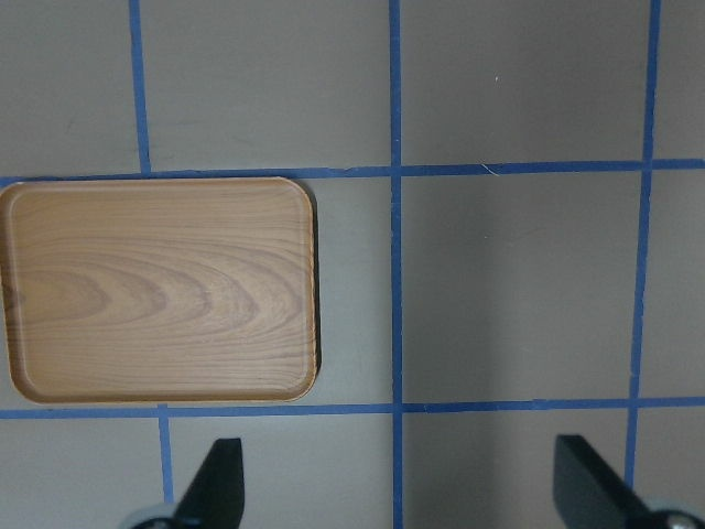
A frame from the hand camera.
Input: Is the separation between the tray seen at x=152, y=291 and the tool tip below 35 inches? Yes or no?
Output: Yes
